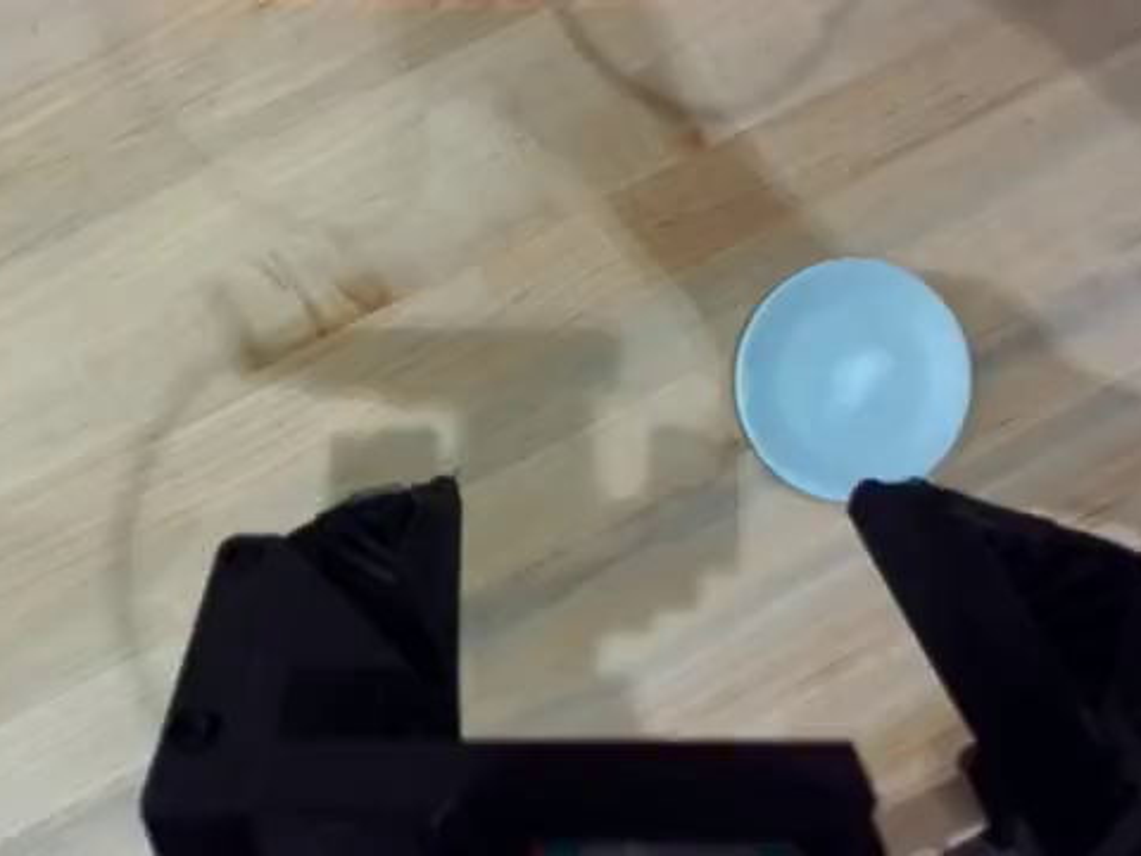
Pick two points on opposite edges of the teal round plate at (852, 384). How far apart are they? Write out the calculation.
True size ≈ 11.5 cm
Edges: (737, 411), (967, 340)
Size in the image = sqrt((967 - 737)^2 + (411 - 340)^2) = 241 px
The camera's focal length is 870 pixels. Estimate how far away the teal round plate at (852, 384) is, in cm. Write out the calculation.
Distance from the camera = focal length * true size / size in the image = 870 * 11.5 / 241 = 41.5 cm
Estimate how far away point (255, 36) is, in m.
0.39
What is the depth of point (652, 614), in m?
0.41
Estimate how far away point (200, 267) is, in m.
0.39
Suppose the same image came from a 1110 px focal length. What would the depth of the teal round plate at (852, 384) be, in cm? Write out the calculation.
Distance from the camera = focal length * true size / size in the image = 1110 * 11.5 / 241 = 53.0 cm
